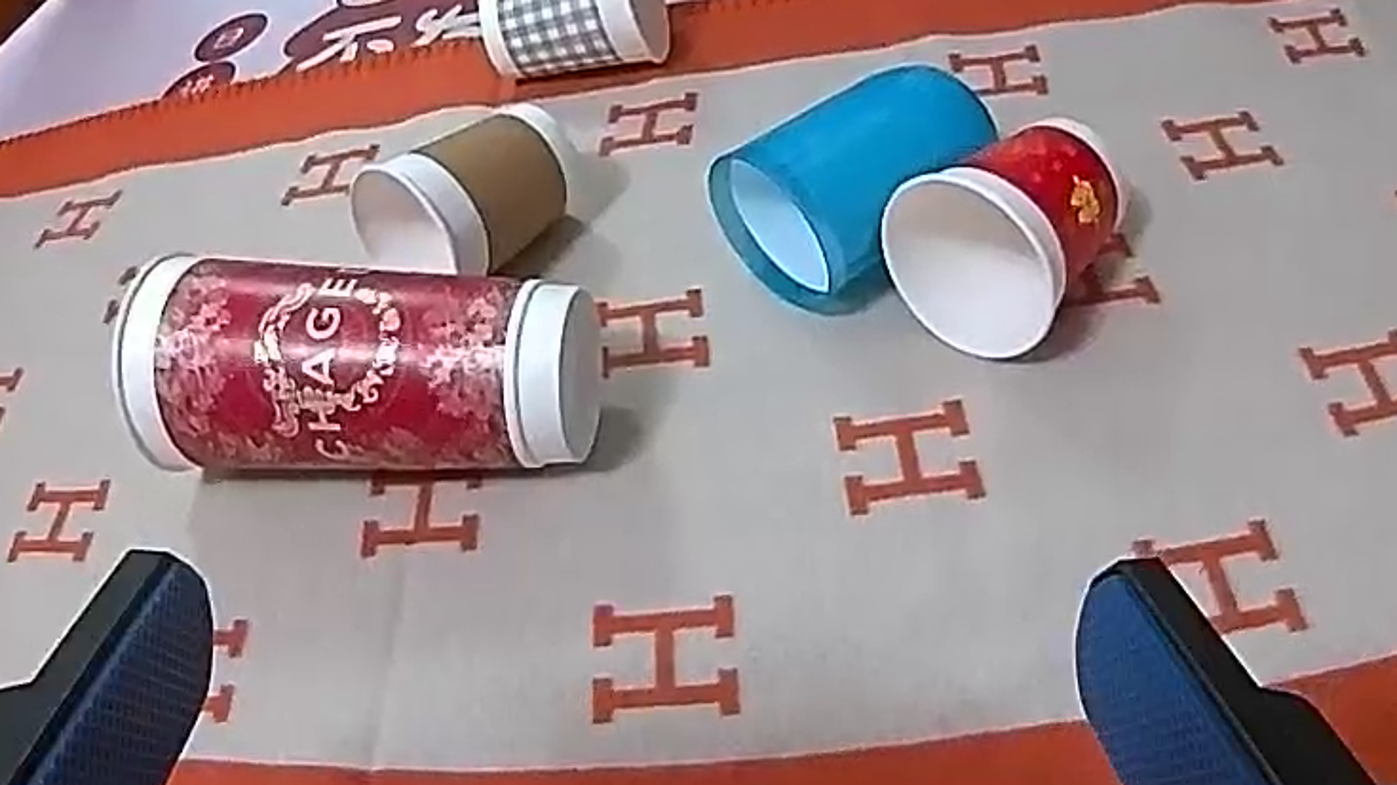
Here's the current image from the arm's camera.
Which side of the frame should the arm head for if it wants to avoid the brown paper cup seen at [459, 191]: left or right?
right

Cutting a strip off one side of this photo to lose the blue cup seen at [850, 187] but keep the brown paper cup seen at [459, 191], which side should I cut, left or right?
right

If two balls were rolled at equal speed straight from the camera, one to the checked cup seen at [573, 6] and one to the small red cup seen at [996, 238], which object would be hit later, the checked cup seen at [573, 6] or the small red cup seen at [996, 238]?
the checked cup

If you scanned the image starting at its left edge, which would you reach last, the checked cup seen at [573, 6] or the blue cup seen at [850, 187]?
the blue cup

